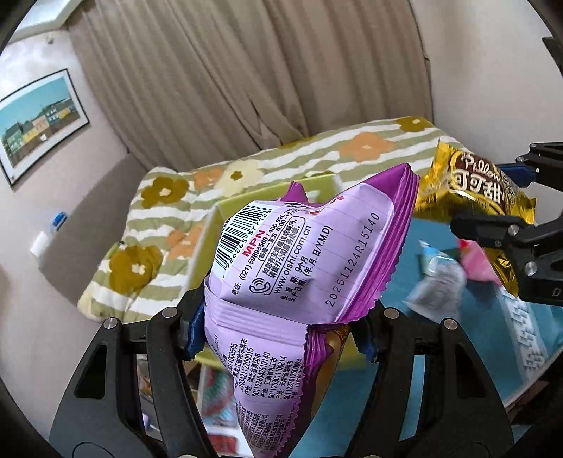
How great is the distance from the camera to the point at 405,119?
1076 mm

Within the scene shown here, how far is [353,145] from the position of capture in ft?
3.307

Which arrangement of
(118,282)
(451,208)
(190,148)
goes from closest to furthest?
1. (451,208)
2. (118,282)
3. (190,148)

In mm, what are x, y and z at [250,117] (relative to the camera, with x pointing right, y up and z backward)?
(-184, 612, -1218)

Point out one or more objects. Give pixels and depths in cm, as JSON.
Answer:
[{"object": "purple packet", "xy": [302, 253], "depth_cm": 6.5}]

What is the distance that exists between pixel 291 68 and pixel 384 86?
60.0 centimetres

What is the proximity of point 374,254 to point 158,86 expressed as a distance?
1533mm

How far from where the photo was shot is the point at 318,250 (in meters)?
0.066

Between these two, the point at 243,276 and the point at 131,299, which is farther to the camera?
the point at 131,299

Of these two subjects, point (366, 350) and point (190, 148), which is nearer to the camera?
point (366, 350)

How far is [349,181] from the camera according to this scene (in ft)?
2.715

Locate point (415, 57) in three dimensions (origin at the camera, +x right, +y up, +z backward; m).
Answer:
(0.818, 0.970, -0.849)

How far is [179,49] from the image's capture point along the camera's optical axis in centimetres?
90.2

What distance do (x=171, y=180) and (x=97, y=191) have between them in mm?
493

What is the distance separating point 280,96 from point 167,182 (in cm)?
84.5

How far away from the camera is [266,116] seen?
1.202 meters

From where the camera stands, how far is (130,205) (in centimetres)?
103.4

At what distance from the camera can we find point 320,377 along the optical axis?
0.228 feet
